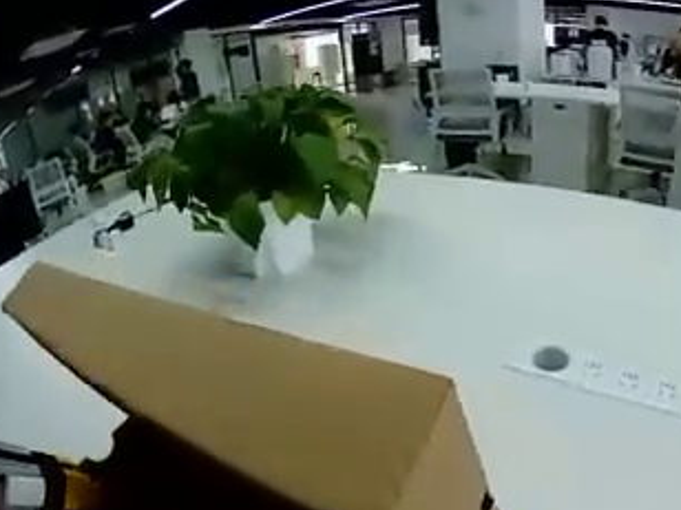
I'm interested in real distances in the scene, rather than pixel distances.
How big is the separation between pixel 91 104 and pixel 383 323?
6.08 m

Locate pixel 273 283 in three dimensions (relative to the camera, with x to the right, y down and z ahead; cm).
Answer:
(-10.3, 4.1, 70.5)

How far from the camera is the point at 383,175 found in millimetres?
1158

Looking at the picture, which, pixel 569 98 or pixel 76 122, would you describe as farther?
pixel 76 122

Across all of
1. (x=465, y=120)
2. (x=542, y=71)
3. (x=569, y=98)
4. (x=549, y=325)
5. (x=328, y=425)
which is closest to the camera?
(x=328, y=425)

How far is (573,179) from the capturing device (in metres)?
2.75

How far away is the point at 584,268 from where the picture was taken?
0.59 m

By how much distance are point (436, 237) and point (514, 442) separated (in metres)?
0.45

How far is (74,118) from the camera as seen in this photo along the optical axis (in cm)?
507.7

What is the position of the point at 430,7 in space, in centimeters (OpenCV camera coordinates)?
(95.3, -316.5, 523.1)

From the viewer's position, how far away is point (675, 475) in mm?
267

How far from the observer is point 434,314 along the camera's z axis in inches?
21.56

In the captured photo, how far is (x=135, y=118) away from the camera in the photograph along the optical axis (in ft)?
18.31

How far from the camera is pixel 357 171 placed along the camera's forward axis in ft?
2.17

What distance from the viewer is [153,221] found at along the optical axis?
3.951 feet

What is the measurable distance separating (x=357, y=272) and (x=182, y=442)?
583 millimetres

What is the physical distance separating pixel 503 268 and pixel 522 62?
183.71 inches

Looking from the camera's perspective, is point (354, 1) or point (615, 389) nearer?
point (615, 389)

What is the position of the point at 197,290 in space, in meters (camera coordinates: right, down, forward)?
(-0.235, 0.050, 0.741)

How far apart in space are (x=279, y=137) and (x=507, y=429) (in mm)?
448

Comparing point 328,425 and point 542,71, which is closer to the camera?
point 328,425

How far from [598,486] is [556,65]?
210.99 inches

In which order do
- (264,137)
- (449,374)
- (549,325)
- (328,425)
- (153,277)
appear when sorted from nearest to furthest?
(328,425) → (449,374) → (549,325) → (264,137) → (153,277)
